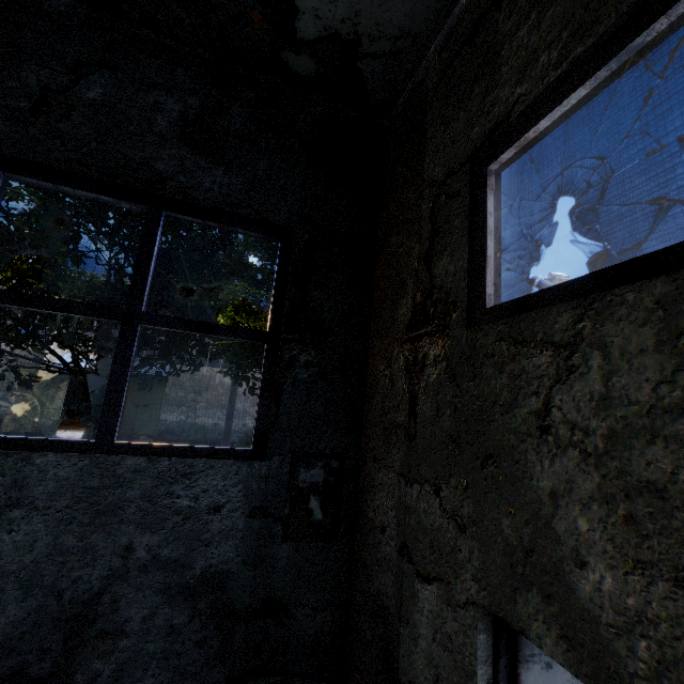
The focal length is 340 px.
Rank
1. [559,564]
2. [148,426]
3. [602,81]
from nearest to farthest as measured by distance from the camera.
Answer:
[559,564], [602,81], [148,426]

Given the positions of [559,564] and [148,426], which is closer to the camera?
[559,564]

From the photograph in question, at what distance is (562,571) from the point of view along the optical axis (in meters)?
1.48

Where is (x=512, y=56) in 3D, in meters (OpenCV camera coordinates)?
(1.15, -1.93, 2.31)

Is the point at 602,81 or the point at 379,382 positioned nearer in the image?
the point at 602,81

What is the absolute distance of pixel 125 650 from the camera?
2764 mm

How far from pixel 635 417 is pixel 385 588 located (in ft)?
7.95

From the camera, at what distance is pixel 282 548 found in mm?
3268

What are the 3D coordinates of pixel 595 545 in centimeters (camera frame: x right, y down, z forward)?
(102, 82, 138)

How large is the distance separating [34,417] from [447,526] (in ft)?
84.8

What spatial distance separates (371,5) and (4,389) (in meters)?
27.5

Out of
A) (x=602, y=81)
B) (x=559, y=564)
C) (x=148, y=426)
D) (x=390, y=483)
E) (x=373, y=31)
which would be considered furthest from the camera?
(x=148, y=426)

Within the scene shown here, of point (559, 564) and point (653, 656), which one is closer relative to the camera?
point (653, 656)

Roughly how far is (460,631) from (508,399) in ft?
4.53

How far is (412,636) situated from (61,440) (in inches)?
123

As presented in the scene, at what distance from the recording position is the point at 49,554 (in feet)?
8.86

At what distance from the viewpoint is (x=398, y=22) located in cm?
334

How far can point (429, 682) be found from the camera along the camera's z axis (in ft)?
7.09

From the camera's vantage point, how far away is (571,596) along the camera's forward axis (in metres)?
1.43

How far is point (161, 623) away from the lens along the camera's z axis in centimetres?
287

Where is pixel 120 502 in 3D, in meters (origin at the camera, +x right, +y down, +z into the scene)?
(-1.88, 1.37, 2.90)

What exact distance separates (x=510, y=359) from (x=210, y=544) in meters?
2.97

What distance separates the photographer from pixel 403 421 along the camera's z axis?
116 inches
